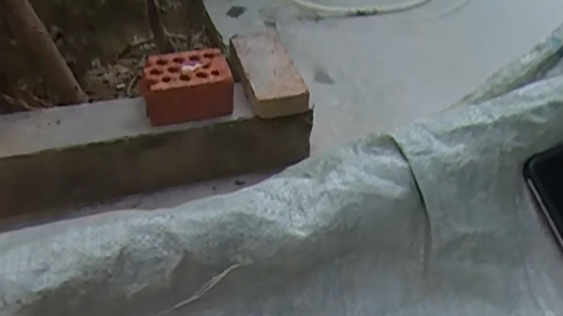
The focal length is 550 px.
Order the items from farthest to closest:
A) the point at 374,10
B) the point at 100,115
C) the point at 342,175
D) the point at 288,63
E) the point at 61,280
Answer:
the point at 374,10, the point at 288,63, the point at 100,115, the point at 342,175, the point at 61,280

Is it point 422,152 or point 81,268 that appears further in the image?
point 422,152

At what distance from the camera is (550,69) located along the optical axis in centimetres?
49.3

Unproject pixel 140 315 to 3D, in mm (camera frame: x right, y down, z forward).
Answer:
(-93, 104, 360)

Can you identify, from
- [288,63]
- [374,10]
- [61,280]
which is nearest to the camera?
[61,280]

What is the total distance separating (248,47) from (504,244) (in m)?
0.778

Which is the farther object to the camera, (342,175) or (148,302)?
(342,175)

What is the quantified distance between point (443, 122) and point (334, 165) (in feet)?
0.316

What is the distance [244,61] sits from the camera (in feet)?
3.539

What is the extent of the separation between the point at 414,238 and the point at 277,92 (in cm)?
64.5

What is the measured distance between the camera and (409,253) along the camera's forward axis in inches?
16.43

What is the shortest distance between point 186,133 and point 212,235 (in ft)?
2.041

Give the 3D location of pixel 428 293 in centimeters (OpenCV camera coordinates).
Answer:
(11.3, 10.4, 42.2)

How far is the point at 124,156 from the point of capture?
966 millimetres

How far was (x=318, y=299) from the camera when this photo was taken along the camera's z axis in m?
0.407

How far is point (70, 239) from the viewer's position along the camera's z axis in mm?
350

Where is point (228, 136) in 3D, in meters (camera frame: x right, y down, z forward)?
(-0.099, -0.040, 1.019)

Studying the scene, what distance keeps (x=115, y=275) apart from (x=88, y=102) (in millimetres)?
696

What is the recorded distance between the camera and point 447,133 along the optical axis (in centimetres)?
42.1

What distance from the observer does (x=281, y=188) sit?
0.405m

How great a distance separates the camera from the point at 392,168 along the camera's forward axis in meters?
0.412

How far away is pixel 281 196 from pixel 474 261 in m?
0.160

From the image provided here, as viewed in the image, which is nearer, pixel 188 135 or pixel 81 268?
pixel 81 268
